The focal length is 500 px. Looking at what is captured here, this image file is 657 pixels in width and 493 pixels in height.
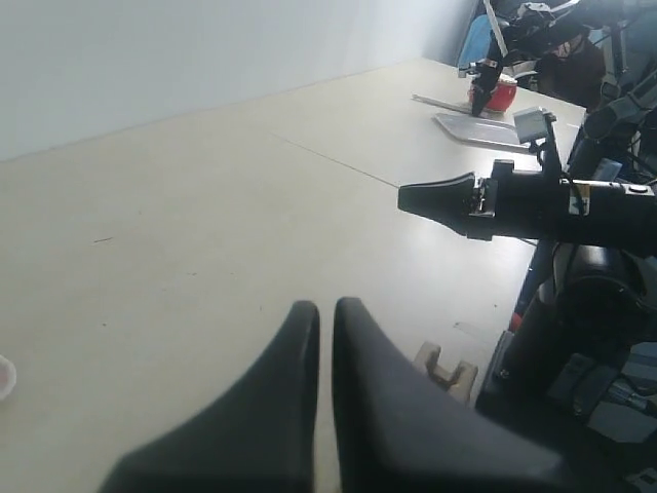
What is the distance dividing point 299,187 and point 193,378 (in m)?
0.432

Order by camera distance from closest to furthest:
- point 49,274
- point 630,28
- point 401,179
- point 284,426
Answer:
point 284,426, point 49,274, point 401,179, point 630,28

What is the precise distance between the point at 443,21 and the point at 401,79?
640 mm

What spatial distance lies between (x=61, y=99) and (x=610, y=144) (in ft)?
3.318

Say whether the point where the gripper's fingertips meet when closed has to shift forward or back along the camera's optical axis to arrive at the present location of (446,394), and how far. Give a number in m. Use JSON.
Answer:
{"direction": "back", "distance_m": 0.045}

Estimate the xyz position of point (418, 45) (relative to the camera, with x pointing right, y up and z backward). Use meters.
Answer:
(0.358, 0.694, -1.983)

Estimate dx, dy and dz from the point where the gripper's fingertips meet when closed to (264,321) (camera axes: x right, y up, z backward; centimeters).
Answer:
(-6.9, -7.4, -42.5)

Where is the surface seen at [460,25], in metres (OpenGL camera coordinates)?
(0.618, 0.916, -2.351)

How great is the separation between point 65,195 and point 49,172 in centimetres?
7.1

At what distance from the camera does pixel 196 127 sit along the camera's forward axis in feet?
3.145

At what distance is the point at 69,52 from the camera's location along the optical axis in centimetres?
73.7

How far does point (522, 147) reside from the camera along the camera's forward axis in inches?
50.65

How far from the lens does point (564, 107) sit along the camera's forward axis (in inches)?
73.63

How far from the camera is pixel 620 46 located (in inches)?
55.94

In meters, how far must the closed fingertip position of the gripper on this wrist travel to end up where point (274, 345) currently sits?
0.031

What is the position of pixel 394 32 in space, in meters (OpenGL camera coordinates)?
(0.231, 0.648, -1.721)

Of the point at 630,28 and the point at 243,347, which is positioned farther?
the point at 630,28

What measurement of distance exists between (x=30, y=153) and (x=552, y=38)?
1058mm

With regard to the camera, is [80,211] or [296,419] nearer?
[296,419]

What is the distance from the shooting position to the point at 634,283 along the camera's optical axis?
1.406 ft

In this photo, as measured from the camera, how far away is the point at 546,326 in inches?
18.72

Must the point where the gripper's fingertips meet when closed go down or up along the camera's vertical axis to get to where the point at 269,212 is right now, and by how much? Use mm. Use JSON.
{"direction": "up", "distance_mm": 49}

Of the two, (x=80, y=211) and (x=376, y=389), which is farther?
(x=80, y=211)

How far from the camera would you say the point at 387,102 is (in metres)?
1.402

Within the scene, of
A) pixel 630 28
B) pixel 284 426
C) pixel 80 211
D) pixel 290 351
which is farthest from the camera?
pixel 630 28

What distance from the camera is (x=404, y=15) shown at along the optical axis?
1737 mm

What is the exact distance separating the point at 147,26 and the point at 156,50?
47 millimetres
